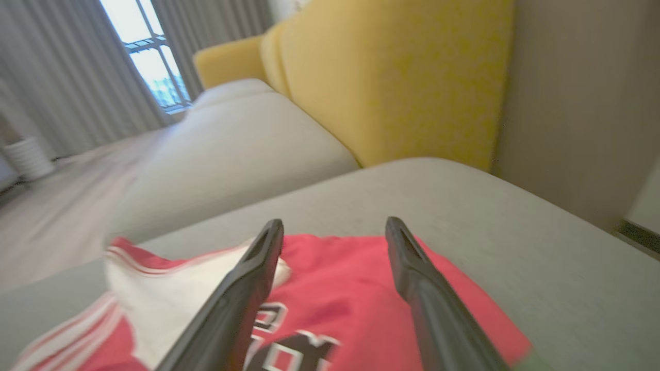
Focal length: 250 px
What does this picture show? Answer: A gripper's two dark fingers are held over a red and white piece of fabric lying on a grey seat, with a yellow backrest behind it.
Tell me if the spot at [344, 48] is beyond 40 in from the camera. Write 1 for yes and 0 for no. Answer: 0
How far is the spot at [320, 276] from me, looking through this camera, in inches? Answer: 7.9 in
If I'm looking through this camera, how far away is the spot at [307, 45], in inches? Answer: 30.7 in
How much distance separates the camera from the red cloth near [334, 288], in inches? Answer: 7.1 in
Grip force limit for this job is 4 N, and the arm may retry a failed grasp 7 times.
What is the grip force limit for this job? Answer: The grip force limit is 4 N.
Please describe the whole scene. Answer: This looks like a living room with a grey and yellow sofa, and a red and white garment with black and white markings lies crumpled on the seat. Two dark gripper fingers reach in from the bottom edge. Behind the sofa there are long grey curtains, a bright window and a pale floor.
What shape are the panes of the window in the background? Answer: They look roughly rectangular, seen at a slant.
